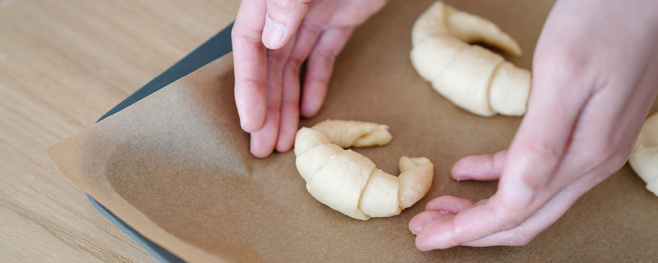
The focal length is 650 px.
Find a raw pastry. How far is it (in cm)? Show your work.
Location: (357, 171)
Edges: (295, 144), (421, 197)
Size in pixels = √((421 − 295)² + (197 − 144)²) = 137 px
True size ≈ 8.3 cm
Distance from the camera = focal length × true size / size in pixels = 650 × 8.3 / 137 = 39.4 cm
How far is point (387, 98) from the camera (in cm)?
47.4
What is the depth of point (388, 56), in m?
0.50
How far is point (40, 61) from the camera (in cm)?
46.8
